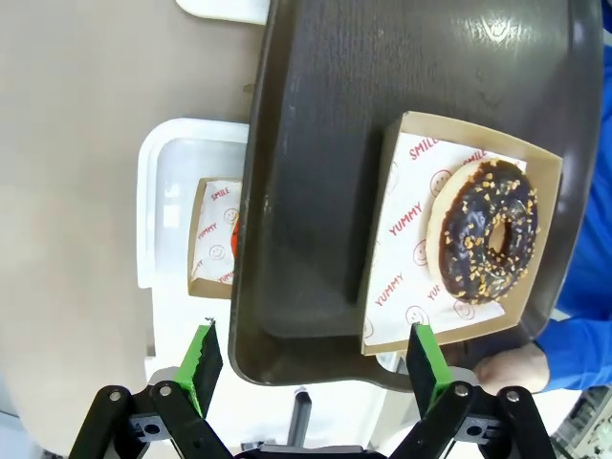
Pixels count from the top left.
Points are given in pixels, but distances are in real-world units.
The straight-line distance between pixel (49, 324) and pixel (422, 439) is 0.459 meters.
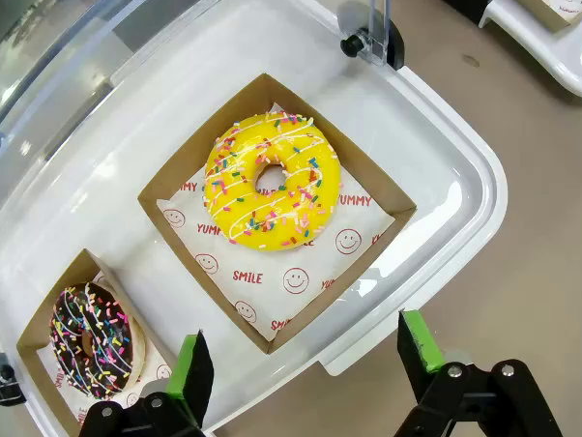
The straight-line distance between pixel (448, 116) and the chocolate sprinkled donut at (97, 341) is 0.295 meters.
